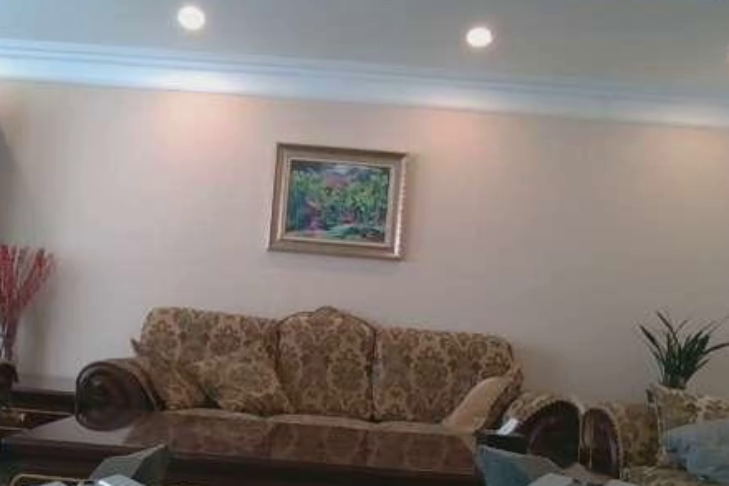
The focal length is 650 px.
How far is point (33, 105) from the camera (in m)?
3.987
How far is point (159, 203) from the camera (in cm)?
394.6
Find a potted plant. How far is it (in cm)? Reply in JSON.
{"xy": [680, 357], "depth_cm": 353.8}
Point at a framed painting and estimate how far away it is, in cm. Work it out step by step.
Location: (337, 201)
Edges: (273, 197), (402, 206)
Size in pixels = sqrt((402 - 273)^2 + (206 - 197)^2) = 129 px
Real size ≈ 77.7 cm
Depth = focal length * real size / size in pixels = 650 * 77.7 / 129 = 391.5 cm
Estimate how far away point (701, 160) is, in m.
3.911
